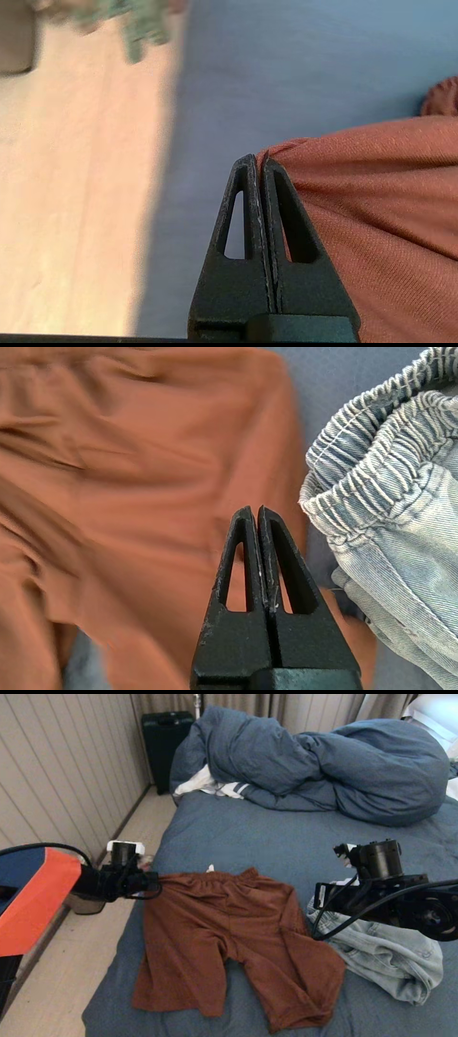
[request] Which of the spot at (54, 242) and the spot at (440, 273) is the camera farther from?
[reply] The spot at (54, 242).
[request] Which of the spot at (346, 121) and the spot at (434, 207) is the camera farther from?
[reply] The spot at (346, 121).
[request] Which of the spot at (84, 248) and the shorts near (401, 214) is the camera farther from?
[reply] The spot at (84, 248).
